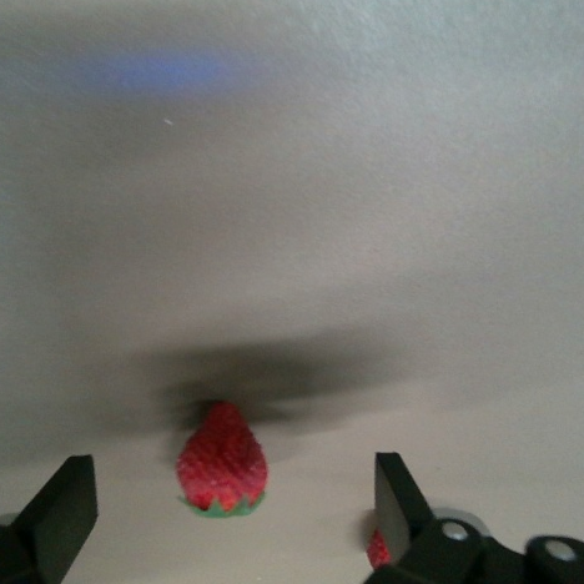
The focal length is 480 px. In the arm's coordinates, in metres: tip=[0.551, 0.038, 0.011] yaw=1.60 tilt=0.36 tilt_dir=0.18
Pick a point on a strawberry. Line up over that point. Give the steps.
Strawberry: pixel (222, 462)
Spot straight below the gripper: (235, 462)
Gap right in the picture ≈ -0.005 m
Gap up in the picture ≈ 0.003 m
Picture right, in the arm's axes = (cos(yaw), sin(yaw)) = (cos(1.60), sin(1.60)) = (-0.029, 1.000)
Picture up, in the arm's axes = (-sin(yaw), cos(yaw)) = (-1.000, -0.029)
Move = gap right × picture right + gap up × picture up = -0.005 × (-0.029, 1.000) + 0.003 × (-1.000, -0.029) = (-0.003, -0.005) m
New position = tip + move = (0.551, 0.038) + (-0.003, -0.005) = (0.548, 0.033) m
Distance to move = √((-0.003)² + (-0.005)²) = 0.006 m
Lined up before moving (within 0.02 m)? 0.006 < 0.02, so yes
